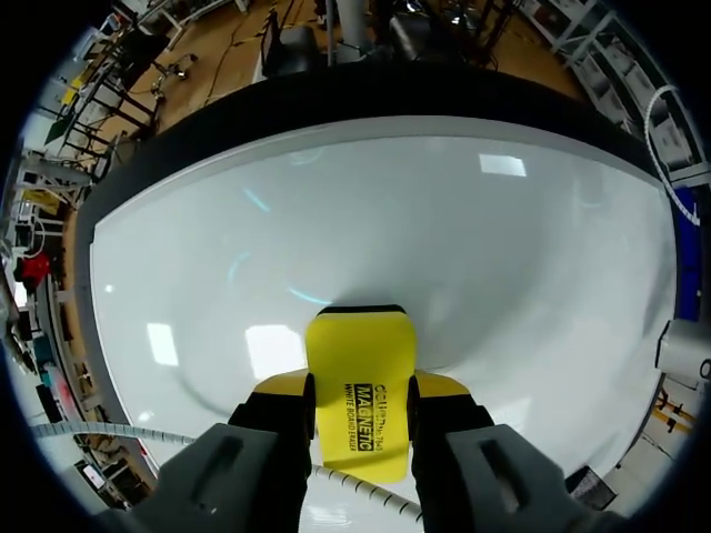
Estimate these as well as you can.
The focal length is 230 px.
<question>At what distance from the camera does pixel (281,235) appear, in centimetres?</question>
<answer>12.6</answer>
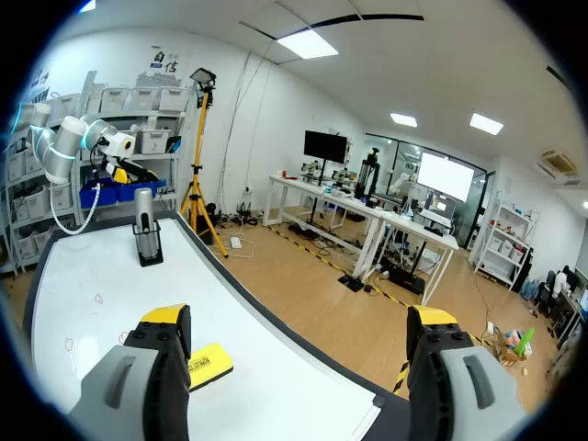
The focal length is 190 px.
<question>At what distance from the camera does pixel (234,113) appear, in centimetres?</question>
<answer>231.2</answer>
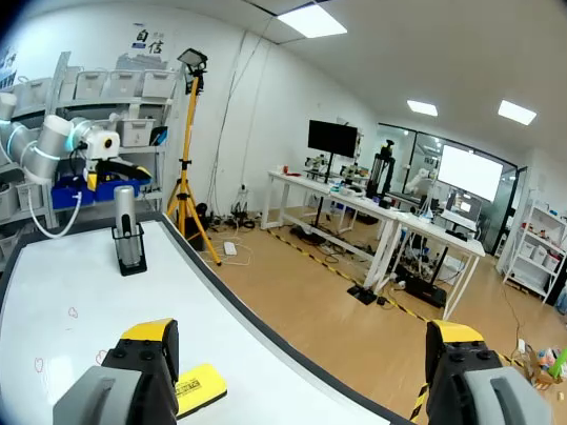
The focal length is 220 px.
<question>At what distance from the camera does pixel (199,277) appear, in centimetres?</question>
<answer>47.4</answer>
